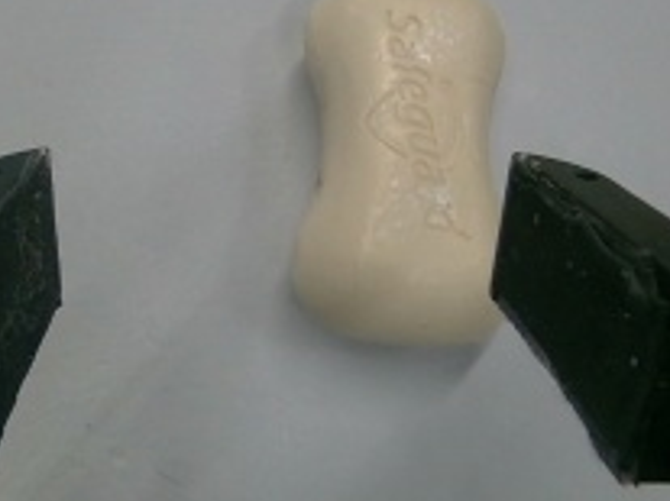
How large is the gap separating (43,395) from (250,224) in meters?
0.066

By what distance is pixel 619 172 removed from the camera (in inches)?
8.16

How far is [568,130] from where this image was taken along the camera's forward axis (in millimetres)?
208

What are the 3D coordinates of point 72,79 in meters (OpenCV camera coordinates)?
(-0.071, -0.047, 0.182)

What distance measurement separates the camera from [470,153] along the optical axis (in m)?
0.164

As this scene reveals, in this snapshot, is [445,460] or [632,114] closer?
[445,460]

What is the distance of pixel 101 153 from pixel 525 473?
0.132 metres

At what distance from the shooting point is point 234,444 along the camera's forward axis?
0.542 feet

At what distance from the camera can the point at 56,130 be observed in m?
0.177

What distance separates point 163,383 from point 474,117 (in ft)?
0.314

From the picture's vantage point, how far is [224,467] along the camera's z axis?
16.3 cm

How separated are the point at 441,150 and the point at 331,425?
0.069 metres

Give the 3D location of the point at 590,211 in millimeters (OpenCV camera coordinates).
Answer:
(31, -5, 93)

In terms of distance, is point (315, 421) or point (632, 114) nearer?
point (315, 421)

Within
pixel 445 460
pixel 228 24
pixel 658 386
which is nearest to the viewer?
pixel 658 386

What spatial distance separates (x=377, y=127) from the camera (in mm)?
161

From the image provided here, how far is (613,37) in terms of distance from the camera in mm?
220

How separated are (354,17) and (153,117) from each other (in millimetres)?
59

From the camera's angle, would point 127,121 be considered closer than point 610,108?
Yes

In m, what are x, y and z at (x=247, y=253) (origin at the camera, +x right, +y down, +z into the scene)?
(-0.023, 0.001, 0.178)

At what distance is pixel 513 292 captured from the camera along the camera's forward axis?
10.9 cm

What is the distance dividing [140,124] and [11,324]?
10.7cm

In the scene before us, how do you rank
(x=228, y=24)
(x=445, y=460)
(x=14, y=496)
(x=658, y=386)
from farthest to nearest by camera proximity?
(x=228, y=24) > (x=445, y=460) > (x=14, y=496) > (x=658, y=386)
